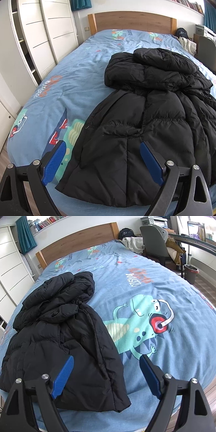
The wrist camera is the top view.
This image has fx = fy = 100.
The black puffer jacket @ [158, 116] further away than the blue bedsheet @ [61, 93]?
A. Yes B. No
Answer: B.
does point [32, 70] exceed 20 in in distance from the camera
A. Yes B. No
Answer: A.
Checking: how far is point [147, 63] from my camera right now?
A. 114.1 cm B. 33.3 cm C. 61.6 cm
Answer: B.
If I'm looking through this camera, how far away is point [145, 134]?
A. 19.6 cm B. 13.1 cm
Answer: A.
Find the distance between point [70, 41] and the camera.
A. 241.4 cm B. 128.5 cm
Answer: B.
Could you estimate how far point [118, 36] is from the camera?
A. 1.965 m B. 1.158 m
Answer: B.
